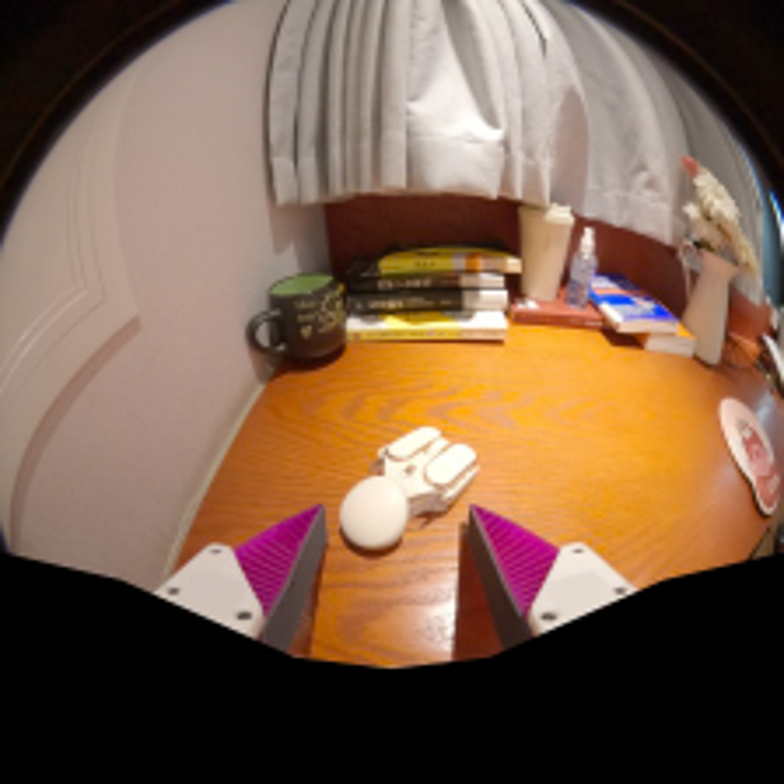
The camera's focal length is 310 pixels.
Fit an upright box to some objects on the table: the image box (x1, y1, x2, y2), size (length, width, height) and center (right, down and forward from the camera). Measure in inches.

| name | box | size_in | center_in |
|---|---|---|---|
| white plastic device | [340, 427, 480, 550] | [4.1, 2.5, 1.3] | [0.3, 2.6, 8.2] |

